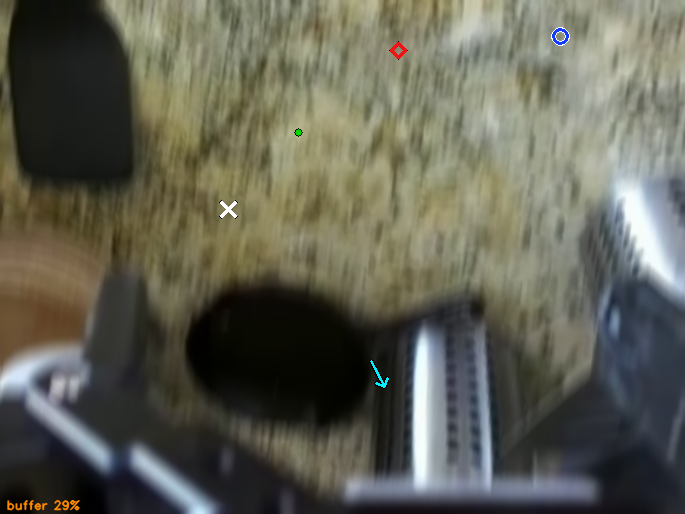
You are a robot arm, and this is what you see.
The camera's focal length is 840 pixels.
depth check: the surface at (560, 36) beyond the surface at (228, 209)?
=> No
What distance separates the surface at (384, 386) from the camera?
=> 67.1 cm
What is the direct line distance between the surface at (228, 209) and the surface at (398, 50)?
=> 18.2 cm
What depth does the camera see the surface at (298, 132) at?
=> 61.7 cm
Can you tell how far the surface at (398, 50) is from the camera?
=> 57.8 cm
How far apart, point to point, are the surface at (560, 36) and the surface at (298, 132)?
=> 18.6 cm
